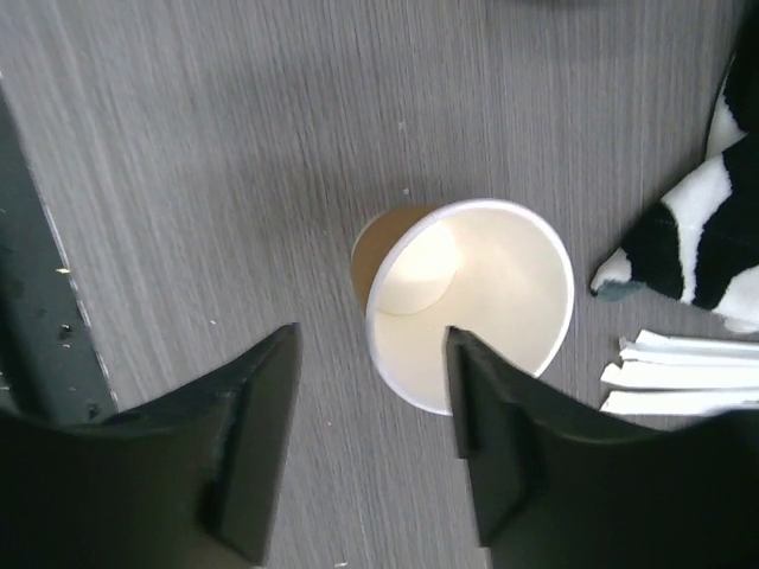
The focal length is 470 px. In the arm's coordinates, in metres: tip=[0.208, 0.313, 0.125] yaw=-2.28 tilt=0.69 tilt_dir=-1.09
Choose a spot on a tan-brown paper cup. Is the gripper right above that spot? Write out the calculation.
Tan-brown paper cup: at (478, 266)
Going straight down, the gripper lands at: (316, 270)
Offset right in the picture ≈ 0.080 m
Offset up in the picture ≈ 0.004 m
Picture right, in the arm's axes = (cos(yaw), sin(yaw)) = (cos(-2.28), sin(-2.28)) = (-0.651, -0.759)
Picture up, in the arm's axes = (-sin(yaw), cos(yaw)) = (0.759, -0.651)
Move = offset right × picture right + offset up × picture up = 0.080 × (-0.651, -0.759) + 0.004 × (0.759, -0.651) = (-0.049, -0.063) m
Target = tip + move = (0.208, 0.313) + (-0.049, -0.063) = (0.159, 0.250) m
Distance to move = √((-0.049)² + (-0.063)²) = 0.080 m
Lined up (within 0.02 m)? 0.080 ≥ 0.02, so no
